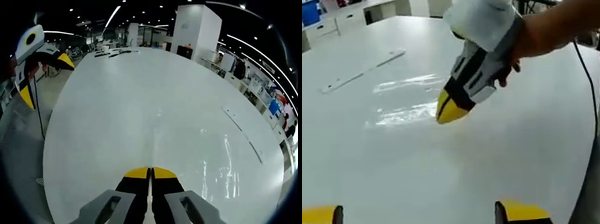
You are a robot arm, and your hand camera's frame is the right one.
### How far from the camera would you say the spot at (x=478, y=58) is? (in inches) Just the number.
11.4

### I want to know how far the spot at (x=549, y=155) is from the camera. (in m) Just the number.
0.292

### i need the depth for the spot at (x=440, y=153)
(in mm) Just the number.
311

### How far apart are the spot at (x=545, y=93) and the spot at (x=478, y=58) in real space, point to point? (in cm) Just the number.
22.0

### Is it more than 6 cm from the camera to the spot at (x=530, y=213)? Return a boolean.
true

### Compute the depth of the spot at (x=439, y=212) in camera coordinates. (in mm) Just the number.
231

